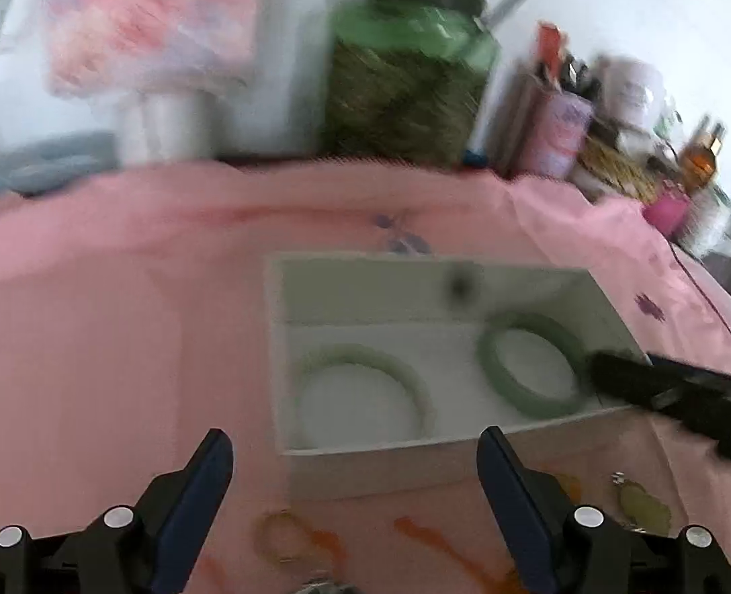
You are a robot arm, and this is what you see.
Of the pair the surface at (46,289) and the surface at (669,147), the one farther out is the surface at (669,147).
In terms of distance to the camera, between the surface at (415,343) and the surface at (437,213) the larger belongs to the surface at (437,213).
Looking through the camera, the surface at (202,160) is about 9.5 inches away.
In the real scene, the surface at (579,461) and the surface at (30,388) are separated by 11.0 inches, point to point.
The camera depth at the surface at (579,461) is 7.1 inches.
The surface at (30,388) is at a depth of 5.8 inches.
The surface at (437,213) lies at a distance from the surface at (46,289) of about 10.7 inches.
